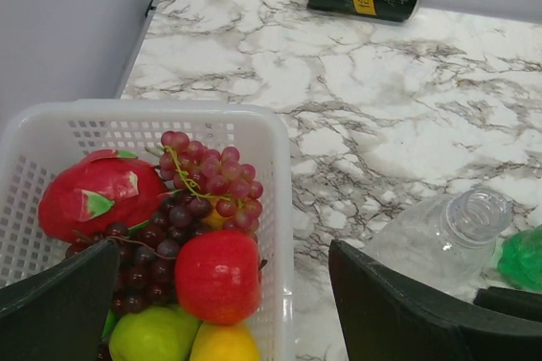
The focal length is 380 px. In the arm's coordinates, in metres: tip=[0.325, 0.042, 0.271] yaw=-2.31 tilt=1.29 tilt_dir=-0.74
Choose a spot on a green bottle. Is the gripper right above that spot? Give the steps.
Green bottle: at (519, 264)
Where the gripper would land: (231, 307)
Gap right in the image ≈ 0.278 m
Gap up in the image ≈ 0.047 m
Image right, in the arm's axes = (cos(yaw), sin(yaw)) = (cos(-2.31), sin(-2.31)) = (-0.674, -0.739)
Image up, in the arm's axes = (-sin(yaw), cos(yaw)) = (0.739, -0.674)
Move = gap right * image right + gap up * image up = 0.278 * (-0.674, -0.739) + 0.047 * (0.739, -0.674) = (-0.153, -0.237) m
Goal = tip + move = (0.325, 0.042) + (-0.153, -0.237) = (0.172, -0.195) m
Distance to move = sqrt((-0.153)^2 + (-0.237)^2) = 0.282 m
Lined up (within 0.02 m)? 0.282 >= 0.02, so no
